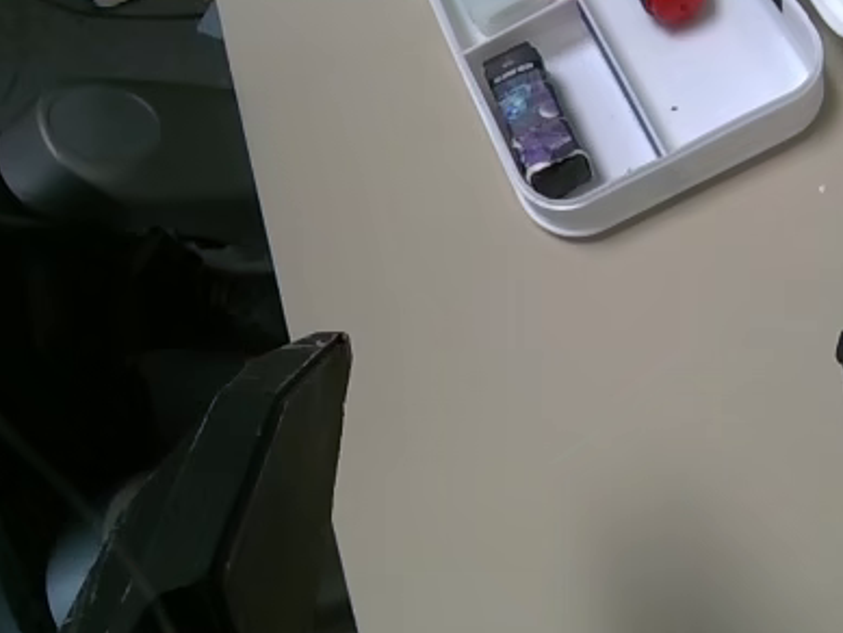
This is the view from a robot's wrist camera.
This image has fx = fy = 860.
Planning a pinch grasp on the tiny dark block at <536, 122>: how wide is it?
Answer: 1.7 cm.
What's the depth to the tiny dark block at <536, 122>?
Answer: 22.8 cm.
